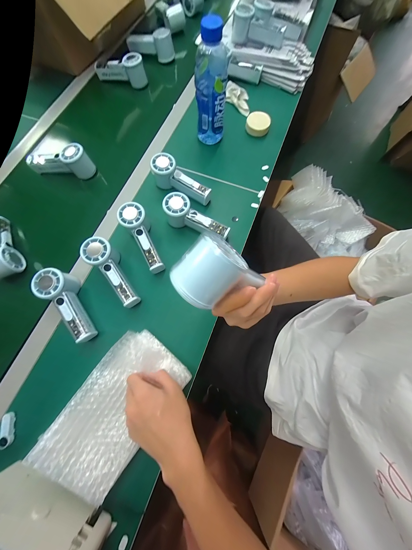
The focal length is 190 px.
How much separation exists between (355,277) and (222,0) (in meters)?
1.266

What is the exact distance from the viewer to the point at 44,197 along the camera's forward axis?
1.635ft

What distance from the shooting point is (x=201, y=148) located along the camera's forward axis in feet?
1.778

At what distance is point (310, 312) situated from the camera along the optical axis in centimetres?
45.7

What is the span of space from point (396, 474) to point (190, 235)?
44.1cm

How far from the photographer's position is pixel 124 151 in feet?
2.648

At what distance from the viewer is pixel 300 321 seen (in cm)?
45.4

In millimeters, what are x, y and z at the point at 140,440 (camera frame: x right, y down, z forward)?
(-91, 229, 267)

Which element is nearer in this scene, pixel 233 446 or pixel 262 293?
pixel 262 293

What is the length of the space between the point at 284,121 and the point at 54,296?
770 mm

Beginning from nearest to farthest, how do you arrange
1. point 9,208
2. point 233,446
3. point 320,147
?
1. point 9,208
2. point 233,446
3. point 320,147

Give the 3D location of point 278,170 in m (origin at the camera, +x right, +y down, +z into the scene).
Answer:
(0.543, -0.781, 1.438)

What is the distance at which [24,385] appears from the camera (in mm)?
368

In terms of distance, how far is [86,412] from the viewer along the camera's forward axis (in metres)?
0.300

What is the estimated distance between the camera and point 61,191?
510 mm

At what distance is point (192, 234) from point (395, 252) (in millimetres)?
351

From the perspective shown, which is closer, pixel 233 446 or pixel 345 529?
pixel 345 529

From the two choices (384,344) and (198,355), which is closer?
(384,344)

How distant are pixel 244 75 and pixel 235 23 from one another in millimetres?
130

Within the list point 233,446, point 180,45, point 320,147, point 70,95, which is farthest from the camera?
point 320,147

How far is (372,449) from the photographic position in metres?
0.209

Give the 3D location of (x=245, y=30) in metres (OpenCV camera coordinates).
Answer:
(0.112, -0.697, 0.551)

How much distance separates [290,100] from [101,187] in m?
0.627
